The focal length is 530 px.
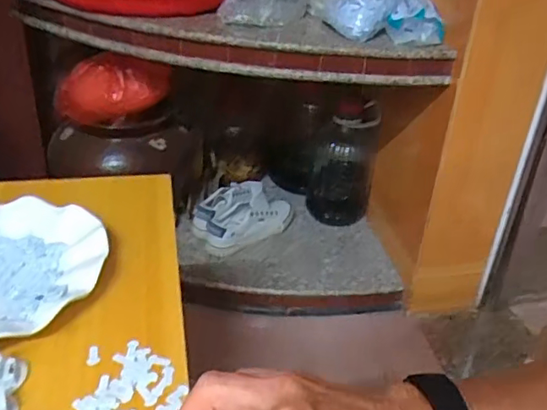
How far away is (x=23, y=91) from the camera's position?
3.991ft

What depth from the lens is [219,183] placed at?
1.465 m

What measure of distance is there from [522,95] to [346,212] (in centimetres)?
56.0

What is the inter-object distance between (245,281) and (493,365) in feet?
1.824

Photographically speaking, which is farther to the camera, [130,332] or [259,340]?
[259,340]

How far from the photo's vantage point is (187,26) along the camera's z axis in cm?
90.8

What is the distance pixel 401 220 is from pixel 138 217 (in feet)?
3.137

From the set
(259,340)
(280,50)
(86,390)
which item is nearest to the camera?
(86,390)

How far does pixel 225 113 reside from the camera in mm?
1387

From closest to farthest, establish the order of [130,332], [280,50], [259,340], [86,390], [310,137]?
[86,390], [130,332], [280,50], [259,340], [310,137]

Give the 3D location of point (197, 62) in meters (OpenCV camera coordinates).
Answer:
(-0.131, -0.249, 0.925)

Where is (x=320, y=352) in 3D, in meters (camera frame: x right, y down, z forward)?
(0.112, 0.336, 1.251)

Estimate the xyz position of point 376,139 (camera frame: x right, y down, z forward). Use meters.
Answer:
(0.242, -0.155, 1.220)

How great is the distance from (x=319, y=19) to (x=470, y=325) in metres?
0.727

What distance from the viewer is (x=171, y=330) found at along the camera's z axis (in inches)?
17.57

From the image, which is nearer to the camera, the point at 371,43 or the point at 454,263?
the point at 371,43

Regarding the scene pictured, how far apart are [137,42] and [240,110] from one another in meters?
0.448

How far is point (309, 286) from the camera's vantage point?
1.174 metres

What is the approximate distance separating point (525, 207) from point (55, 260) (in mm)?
953

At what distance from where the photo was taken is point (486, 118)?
965 millimetres

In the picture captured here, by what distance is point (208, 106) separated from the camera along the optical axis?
1.361 m

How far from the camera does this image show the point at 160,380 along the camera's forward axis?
40.2 centimetres

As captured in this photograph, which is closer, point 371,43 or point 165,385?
point 165,385
